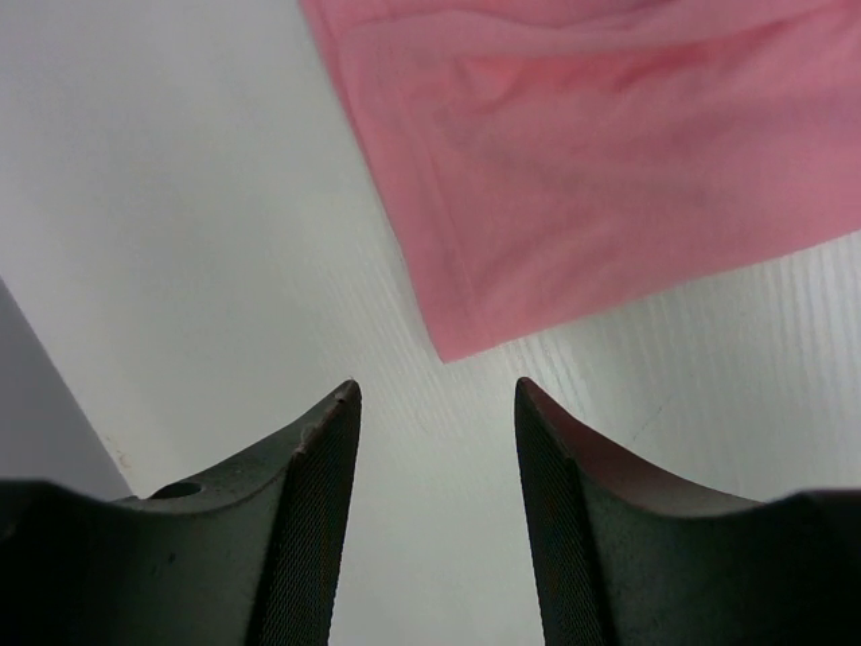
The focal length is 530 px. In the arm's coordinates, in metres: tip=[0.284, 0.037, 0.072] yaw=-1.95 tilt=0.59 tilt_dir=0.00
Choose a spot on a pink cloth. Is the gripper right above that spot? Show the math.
Pink cloth: pixel (579, 158)
Where the gripper would land: (475, 315)
Gap right in the image ≈ 0.036 m
Gap up in the image ≈ 0.062 m
Image right, in the arm's axes = (cos(yaw), sin(yaw)) = (cos(-1.95), sin(-1.95)) = (-0.370, -0.929)
Image up, in the arm's axes = (-sin(yaw), cos(yaw)) = (0.929, -0.370)
Move = gap right × image right + gap up × image up = 0.036 × (-0.370, -0.929) + 0.062 × (0.929, -0.370) = (0.044, -0.056) m
New position = tip + move = (0.284, 0.037) + (0.044, -0.056) = (0.328, -0.019) m
Length of the move = √(0.044² + (-0.056)²) = 0.071 m
Lined up (within 0.02 m)? 0.071 ≥ 0.02, so no
